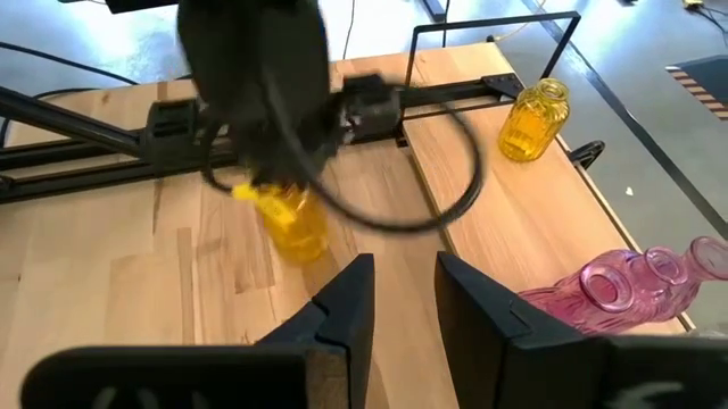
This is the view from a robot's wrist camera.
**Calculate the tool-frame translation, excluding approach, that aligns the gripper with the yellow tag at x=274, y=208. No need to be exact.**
Left 0.10 m and down 0.07 m

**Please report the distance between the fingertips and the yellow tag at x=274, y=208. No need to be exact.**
Around 0.25 m

